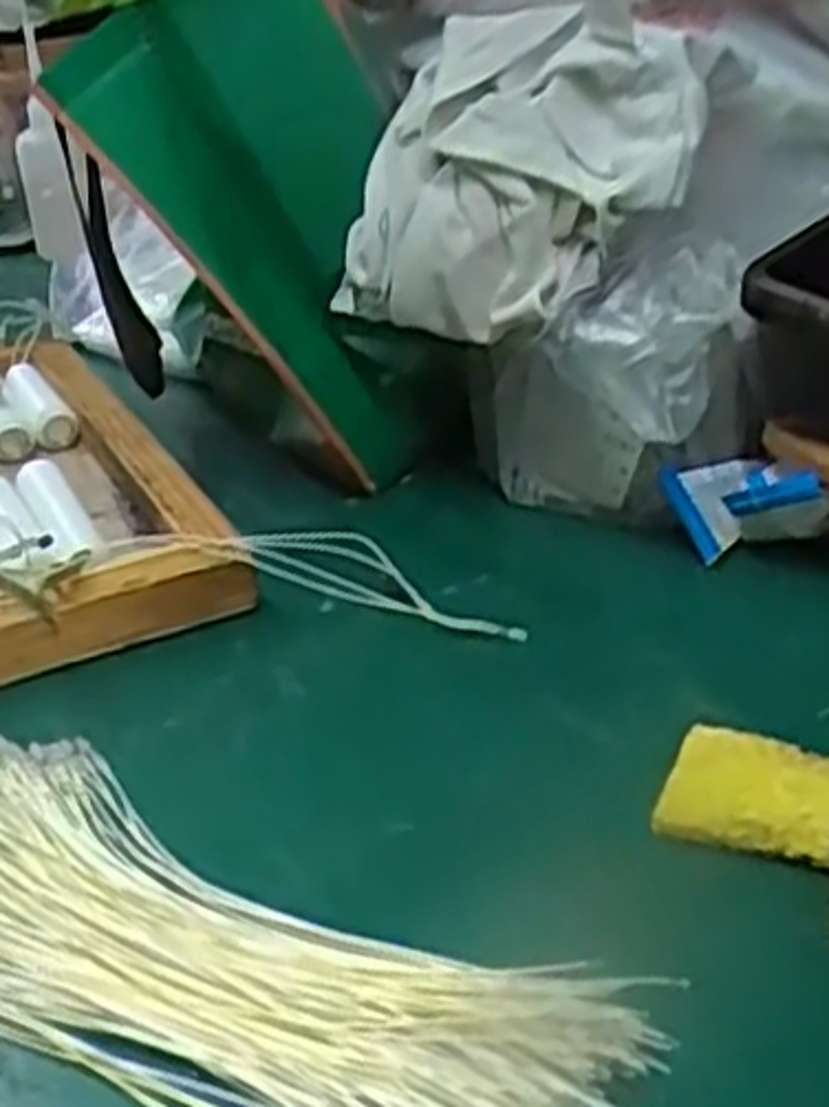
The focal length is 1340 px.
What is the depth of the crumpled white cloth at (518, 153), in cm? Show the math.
Endpoints: (577, 4), (480, 344)
Actual size ~ 11.7 cm
Size in the image = sqrt((577 - 480)**2 + (344 - 4)**2) = 354 px
Distance from the camera = focal length * actual size / size in the image = 1340 * 11.7 / 354 = 44.3 cm
